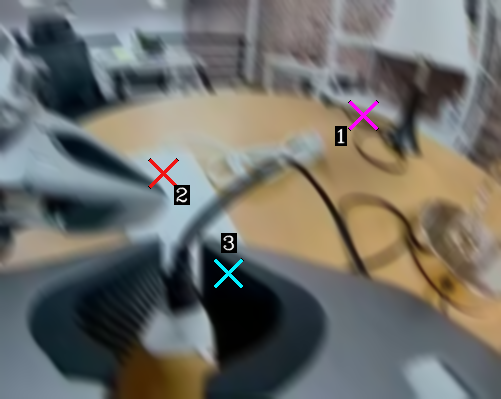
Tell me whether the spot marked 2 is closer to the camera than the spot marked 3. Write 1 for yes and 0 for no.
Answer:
0
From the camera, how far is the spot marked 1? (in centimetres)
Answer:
Its depth is about 62.3 centimetres.
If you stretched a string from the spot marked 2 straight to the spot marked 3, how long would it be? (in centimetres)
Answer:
17.1 centimetres or so.
